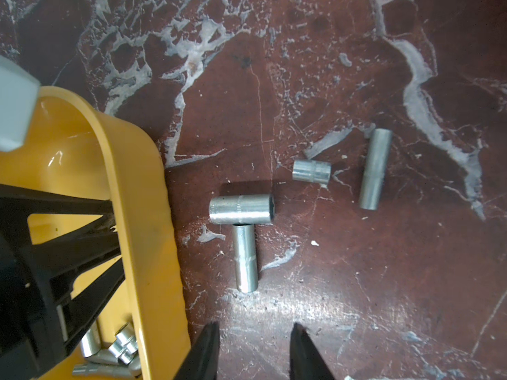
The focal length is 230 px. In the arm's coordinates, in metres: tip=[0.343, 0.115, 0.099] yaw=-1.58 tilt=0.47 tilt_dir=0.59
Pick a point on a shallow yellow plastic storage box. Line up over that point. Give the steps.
Shallow yellow plastic storage box: pixel (85, 154)
Going straight down, the gripper lands at: (284, 264)
Offset right in the picture ≈ -0.188 m
Offset up in the picture ≈ 0.082 m
Picture right, in the arm's axes = (cos(yaw), sin(yaw)) = (cos(-1.58), sin(-1.58)) = (-0.009, -1.000)
Picture up, in the arm's axes = (-sin(yaw), cos(yaw)) = (1.000, -0.009)
Move = offset right × picture right + offset up × picture up = -0.188 × (-0.009, -1.000) + 0.082 × (1.000, -0.009) = (0.084, 0.187) m
Goal = tip + move = (0.343, 0.115) + (0.084, 0.187) = (0.427, 0.302) m
Distance to move = √(0.084² + 0.187²) = 0.205 m
Lined up before moving (within 0.02 m)? 0.205 ≥ 0.02, so no
